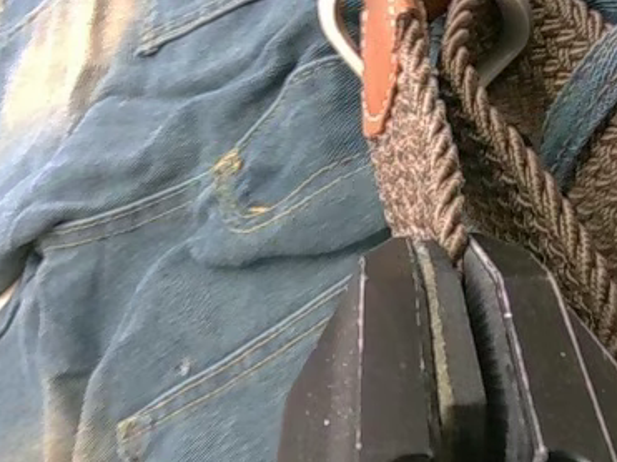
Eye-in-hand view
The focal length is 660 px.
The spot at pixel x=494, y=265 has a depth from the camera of 75 mm.
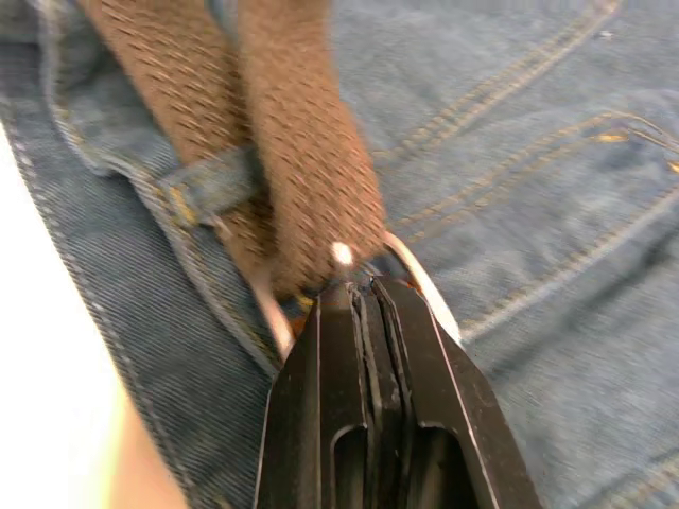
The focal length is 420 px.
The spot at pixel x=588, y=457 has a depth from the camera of 95 mm.
